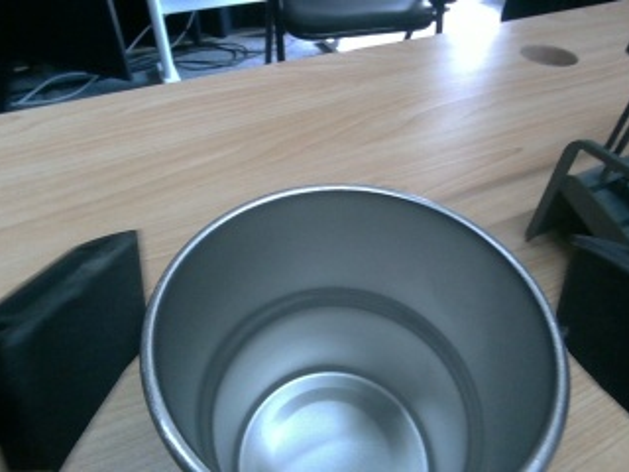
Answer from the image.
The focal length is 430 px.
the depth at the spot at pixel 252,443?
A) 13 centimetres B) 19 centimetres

A

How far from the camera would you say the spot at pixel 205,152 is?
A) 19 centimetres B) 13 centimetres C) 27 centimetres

C

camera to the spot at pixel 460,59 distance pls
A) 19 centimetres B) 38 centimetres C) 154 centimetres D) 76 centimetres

B

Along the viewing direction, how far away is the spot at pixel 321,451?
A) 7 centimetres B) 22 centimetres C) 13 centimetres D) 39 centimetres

C

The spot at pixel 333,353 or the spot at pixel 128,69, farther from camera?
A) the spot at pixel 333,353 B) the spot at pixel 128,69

B

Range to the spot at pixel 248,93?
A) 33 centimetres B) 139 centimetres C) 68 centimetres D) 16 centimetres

A

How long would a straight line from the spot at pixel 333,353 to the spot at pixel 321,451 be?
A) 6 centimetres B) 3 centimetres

B

